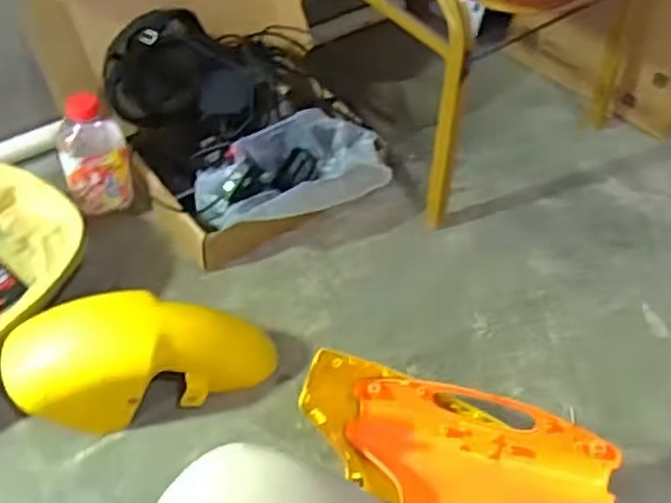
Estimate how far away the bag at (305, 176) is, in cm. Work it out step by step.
Opposite edges: (194, 202), (378, 137)
Actual size ≈ 29.5 cm
Size in the image = √((378 − 194)² + (202 − 137)²) = 195 px
Focal length ≈ 710 px
Depth = focal length × actual size ÷ size in the image = 710 × 29.5 ÷ 195 = 107.4 cm
